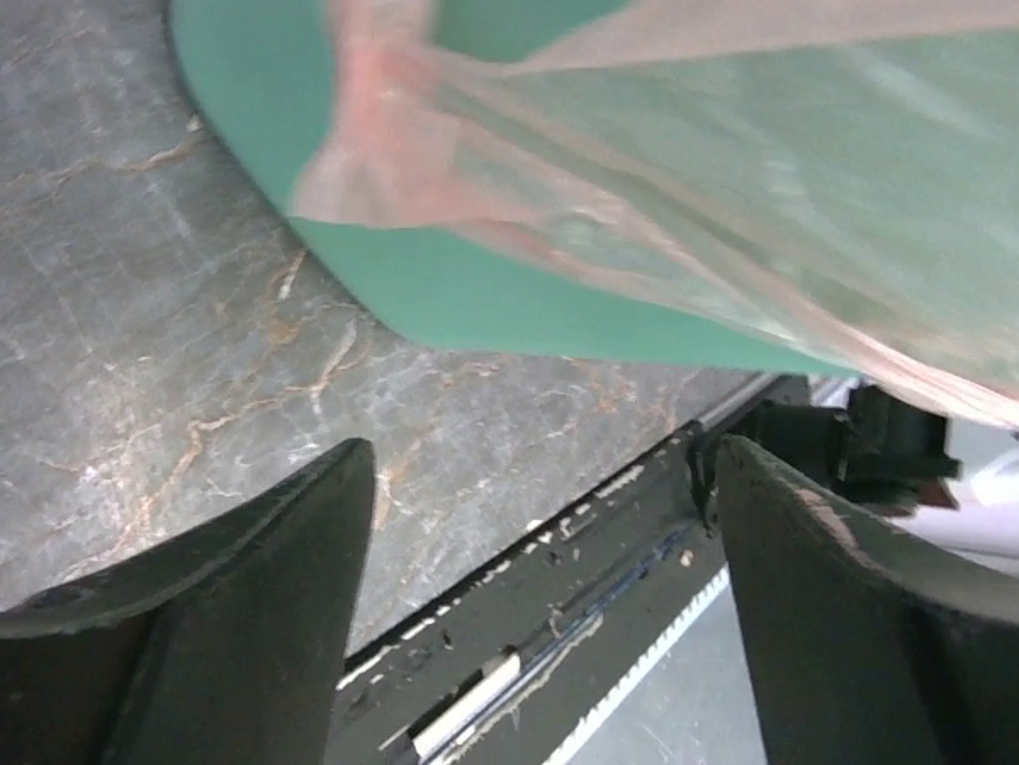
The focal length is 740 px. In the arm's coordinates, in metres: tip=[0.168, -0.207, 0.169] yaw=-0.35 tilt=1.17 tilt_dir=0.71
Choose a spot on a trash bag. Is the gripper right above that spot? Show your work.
Trash bag: pixel (897, 153)
Where the gripper would land: (200, 431)
Offset right in the image ~ 0.000 m
Offset up in the image ~ 0.046 m
Image right, in the arm's axes = (cos(yaw), sin(yaw)) = (cos(-0.35), sin(-0.35)) = (0.939, -0.343)
Image up, in the arm's axes = (-sin(yaw), cos(yaw)) = (0.343, 0.939)
Move = offset right * image right + offset up * image up = 0.000 * (0.939, -0.343) + 0.046 * (0.343, 0.939) = (0.016, 0.043) m
New position = tip + move = (0.168, -0.207) + (0.016, 0.043) = (0.184, -0.164) m
Distance to move = sqrt(0.016**2 + 0.043**2) = 0.046 m
Lined up (within 0.02 m)? 0.046 >= 0.02, so no
